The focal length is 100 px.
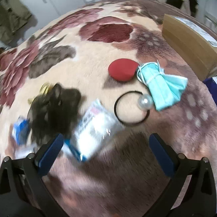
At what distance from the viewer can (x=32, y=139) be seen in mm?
174

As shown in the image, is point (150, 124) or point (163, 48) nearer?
point (150, 124)

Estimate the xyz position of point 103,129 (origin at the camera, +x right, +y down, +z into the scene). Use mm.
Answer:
(-6, 27, 132)

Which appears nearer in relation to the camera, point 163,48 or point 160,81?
point 160,81

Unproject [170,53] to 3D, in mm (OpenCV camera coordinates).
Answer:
(142, -123, 176)

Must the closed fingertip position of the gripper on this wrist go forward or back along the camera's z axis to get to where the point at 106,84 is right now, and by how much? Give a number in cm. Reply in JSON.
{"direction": "forward", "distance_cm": 4.9}

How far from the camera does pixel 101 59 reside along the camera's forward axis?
195 millimetres

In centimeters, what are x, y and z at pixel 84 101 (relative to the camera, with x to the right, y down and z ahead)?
(-4.2, -1.2, 17.7)

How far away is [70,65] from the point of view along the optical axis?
216mm

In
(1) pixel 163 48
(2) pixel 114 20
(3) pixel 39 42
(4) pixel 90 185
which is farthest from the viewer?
(3) pixel 39 42

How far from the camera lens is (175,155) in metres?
0.066

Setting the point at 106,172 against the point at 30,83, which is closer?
the point at 106,172

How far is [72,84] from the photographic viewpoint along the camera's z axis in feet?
0.638

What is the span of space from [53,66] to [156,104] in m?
0.277

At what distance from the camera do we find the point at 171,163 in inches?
2.35

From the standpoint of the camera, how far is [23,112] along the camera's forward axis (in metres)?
0.245

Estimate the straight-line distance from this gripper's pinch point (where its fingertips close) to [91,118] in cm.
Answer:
2.9

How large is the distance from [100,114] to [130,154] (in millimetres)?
70

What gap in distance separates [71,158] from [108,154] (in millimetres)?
63

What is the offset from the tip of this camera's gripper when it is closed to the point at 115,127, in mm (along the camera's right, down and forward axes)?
(13, -8, 7)

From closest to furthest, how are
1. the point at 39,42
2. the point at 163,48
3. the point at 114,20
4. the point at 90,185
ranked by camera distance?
1. the point at 90,185
2. the point at 163,48
3. the point at 114,20
4. the point at 39,42

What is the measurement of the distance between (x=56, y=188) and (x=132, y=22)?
48.3cm

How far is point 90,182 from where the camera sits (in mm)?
134

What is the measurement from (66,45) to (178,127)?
1.206 feet

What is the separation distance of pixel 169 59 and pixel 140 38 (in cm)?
9.2

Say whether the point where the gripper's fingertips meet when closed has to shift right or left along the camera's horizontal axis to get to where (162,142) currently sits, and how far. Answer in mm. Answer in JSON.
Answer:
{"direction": "right", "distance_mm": 56}

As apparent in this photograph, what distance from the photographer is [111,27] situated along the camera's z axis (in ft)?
0.782
